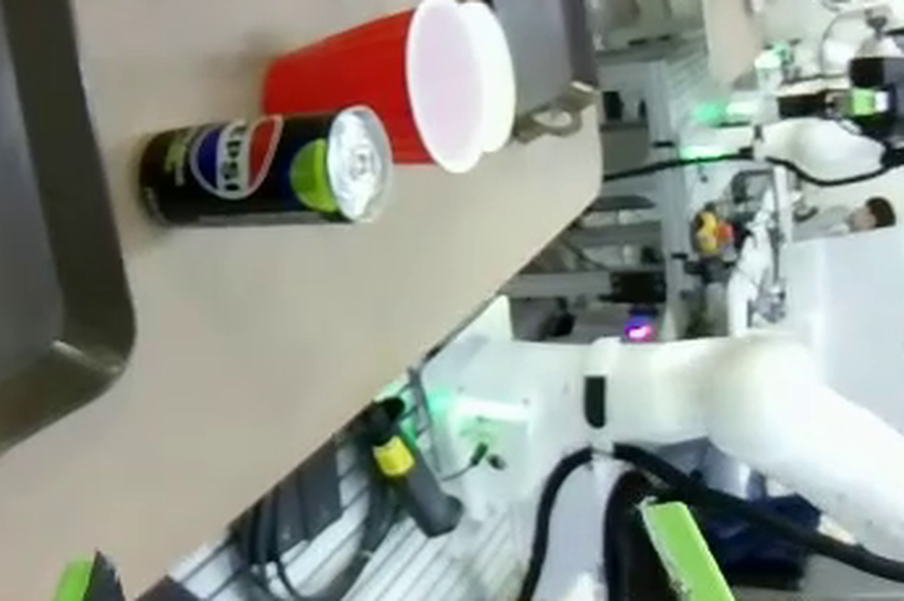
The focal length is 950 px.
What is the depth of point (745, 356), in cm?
87.8
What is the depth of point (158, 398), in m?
0.46
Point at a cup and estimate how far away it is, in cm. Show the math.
Position in the image: (411, 64)
Edges: (353, 29), (406, 163)
Size in pixels = sqrt((406 - 353)^2 + (163 - 29)^2) = 144 px
True size: about 7.8 cm
Distance from the camera = focal length * true size / size in pixels = 950 * 7.8 / 144 = 51.5 cm
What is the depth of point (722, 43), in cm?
217.7
